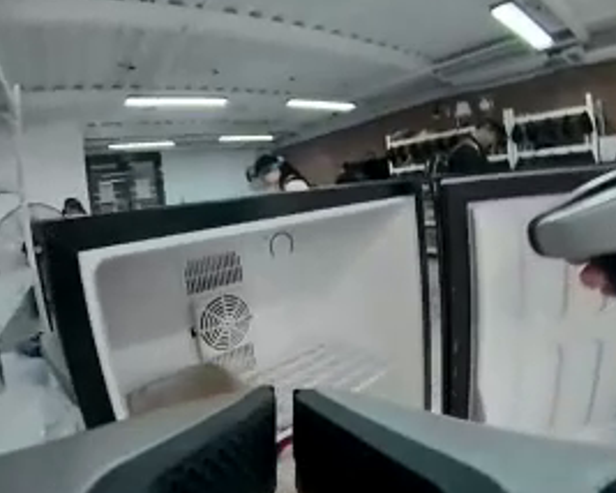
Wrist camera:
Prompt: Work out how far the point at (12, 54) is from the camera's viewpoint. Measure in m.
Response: 2.281 m.

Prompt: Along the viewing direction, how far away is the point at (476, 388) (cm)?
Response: 43.3 cm.

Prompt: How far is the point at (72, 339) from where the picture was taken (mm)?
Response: 197 mm.

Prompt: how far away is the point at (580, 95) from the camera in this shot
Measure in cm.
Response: 336.4 cm.

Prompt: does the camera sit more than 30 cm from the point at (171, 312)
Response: Yes.

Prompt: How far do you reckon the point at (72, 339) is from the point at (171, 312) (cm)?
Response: 25.2 cm.

